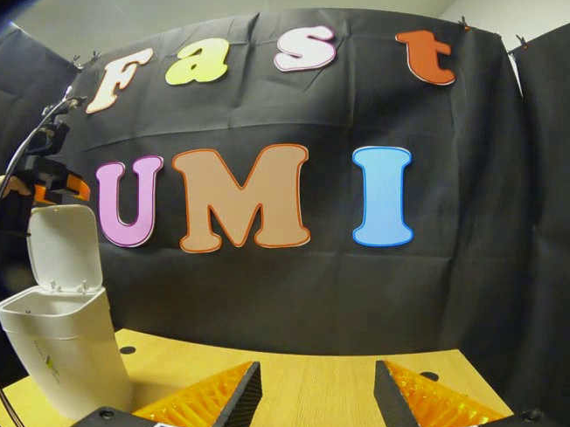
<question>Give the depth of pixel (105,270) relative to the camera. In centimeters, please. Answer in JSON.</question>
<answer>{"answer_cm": 83.4}</answer>
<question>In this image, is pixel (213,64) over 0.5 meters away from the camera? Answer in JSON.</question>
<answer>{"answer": true}</answer>
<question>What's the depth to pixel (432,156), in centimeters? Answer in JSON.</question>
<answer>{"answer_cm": 67.9}</answer>
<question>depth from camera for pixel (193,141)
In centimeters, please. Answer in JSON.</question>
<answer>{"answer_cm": 80.2}</answer>
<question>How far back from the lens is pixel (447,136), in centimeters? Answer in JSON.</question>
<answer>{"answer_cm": 67.4}</answer>
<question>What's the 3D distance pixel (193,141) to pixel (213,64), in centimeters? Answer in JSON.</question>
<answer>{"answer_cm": 33.7}</answer>
